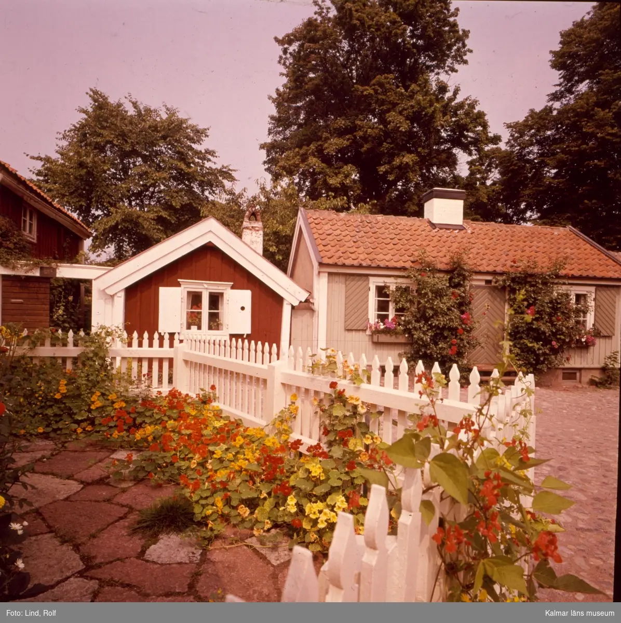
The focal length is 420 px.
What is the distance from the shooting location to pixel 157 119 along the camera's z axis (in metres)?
3.21

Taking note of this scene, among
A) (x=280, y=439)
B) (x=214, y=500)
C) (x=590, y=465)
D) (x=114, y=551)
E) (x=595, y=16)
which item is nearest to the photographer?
(x=595, y=16)

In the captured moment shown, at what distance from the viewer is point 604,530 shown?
3098 millimetres

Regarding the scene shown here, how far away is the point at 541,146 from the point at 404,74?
1387mm

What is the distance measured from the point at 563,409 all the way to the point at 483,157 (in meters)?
5.24

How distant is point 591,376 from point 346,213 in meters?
6.69

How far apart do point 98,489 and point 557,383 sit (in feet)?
24.9

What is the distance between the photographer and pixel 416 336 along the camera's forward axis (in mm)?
8805

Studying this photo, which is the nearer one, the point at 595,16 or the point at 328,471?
the point at 595,16

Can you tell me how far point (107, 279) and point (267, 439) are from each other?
4.86m

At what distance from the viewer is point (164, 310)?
7.15 meters

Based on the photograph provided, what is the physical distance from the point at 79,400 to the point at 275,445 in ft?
9.51

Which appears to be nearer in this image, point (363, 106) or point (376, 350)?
point (363, 106)

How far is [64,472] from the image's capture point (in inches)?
137

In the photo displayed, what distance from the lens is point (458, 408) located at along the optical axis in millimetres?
2307

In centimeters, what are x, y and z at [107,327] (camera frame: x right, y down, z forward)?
(-285, 22, 585)

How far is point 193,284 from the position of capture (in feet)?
24.6

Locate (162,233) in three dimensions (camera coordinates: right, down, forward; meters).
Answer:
(-2.06, -1.09, 5.81)

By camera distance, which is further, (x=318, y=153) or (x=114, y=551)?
(x=318, y=153)

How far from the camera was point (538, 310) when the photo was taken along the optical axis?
8.58 m

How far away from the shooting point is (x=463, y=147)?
3.64 metres

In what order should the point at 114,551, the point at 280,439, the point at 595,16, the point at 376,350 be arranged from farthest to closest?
the point at 376,350 → the point at 280,439 → the point at 114,551 → the point at 595,16

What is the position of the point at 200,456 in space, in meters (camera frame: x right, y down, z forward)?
(-0.84, 1.10, 3.18)
